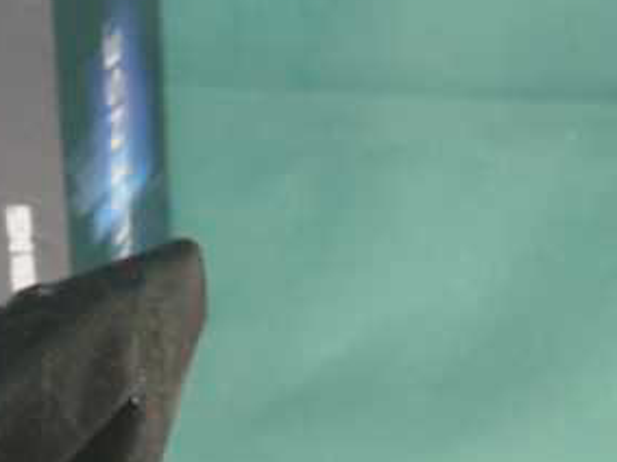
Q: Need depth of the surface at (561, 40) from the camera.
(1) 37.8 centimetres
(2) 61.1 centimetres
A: 1
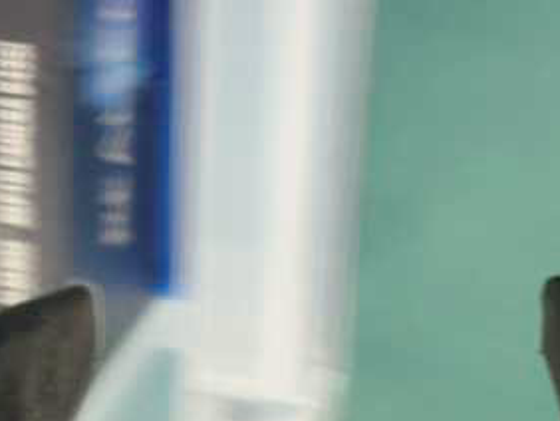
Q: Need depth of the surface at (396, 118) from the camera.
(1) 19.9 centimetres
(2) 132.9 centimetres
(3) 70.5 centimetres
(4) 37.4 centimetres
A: 4
